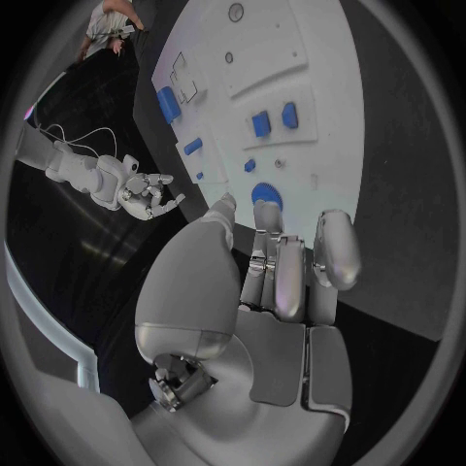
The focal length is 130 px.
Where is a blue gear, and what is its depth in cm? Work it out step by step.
Location: (264, 191)
Edge pixels: (253, 191), (282, 199)
Size in the image = sqrt((282 - 253)^2 + (199 - 191)^2) = 30 px
True size: about 4.9 cm
Depth = focal length * true size / size in the image = 130 * 4.9 / 30 = 21.2 cm
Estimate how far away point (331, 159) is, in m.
0.115
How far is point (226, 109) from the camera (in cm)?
16.3
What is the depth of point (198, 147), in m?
0.225
